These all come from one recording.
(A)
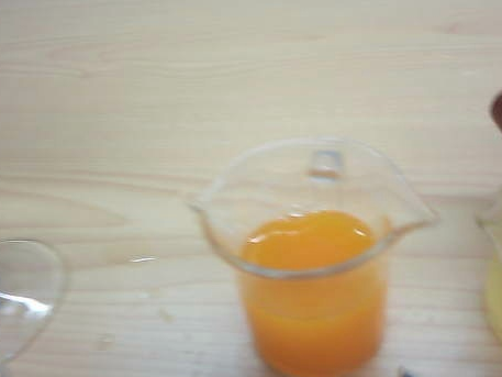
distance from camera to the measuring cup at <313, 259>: 15.6 cm.
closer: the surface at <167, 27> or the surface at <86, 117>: The surface at <86, 117>.
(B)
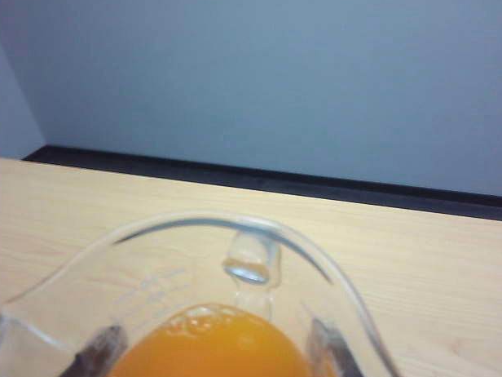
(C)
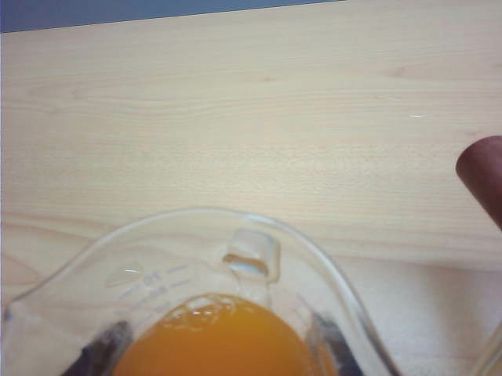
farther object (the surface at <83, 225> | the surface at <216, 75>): The surface at <216, 75>.
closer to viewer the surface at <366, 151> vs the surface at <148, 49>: The surface at <366, 151>.
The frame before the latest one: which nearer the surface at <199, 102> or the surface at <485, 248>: The surface at <485, 248>.
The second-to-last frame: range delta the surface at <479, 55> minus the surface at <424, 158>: -30.6 cm.
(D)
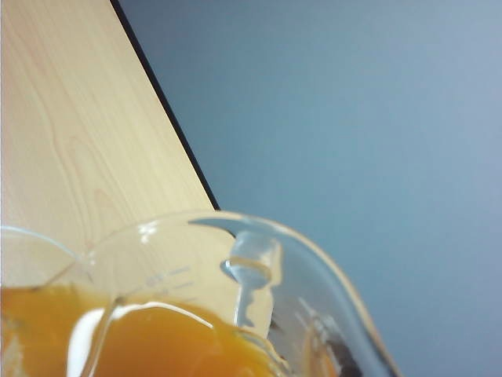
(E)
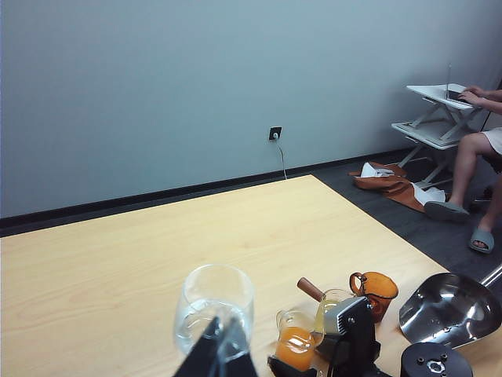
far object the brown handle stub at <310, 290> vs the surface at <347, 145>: The surface at <347, 145>.
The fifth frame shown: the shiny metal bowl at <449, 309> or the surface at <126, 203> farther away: The surface at <126, 203>.
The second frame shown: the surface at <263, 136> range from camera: 175.8 cm.
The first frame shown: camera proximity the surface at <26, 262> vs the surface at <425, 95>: The surface at <26, 262>.
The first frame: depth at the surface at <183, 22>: 41.6 cm.
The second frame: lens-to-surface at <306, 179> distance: 186.1 cm.
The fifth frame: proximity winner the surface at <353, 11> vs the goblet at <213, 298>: The goblet at <213, 298>.
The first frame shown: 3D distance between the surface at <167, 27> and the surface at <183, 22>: 1.3 cm.
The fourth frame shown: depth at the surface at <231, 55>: 162.0 cm.
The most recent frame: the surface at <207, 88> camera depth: 199.2 cm.
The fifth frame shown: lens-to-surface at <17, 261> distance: 58.0 cm.
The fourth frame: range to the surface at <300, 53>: 147.8 cm.
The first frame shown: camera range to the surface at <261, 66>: 33.9 cm.
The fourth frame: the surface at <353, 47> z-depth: 138.2 cm.
